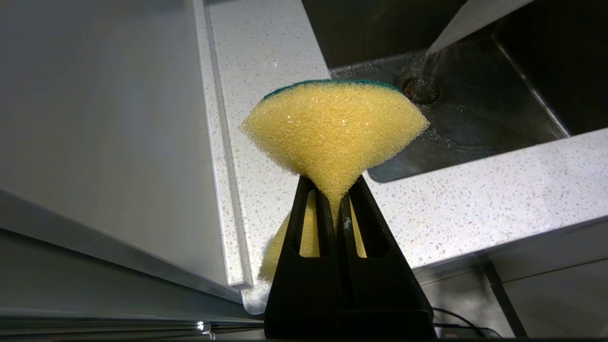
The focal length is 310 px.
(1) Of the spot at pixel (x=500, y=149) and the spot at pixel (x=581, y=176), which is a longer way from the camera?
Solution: The spot at pixel (x=500, y=149)
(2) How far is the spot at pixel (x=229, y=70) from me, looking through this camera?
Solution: 474 mm
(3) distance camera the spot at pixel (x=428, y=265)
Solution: 319 mm
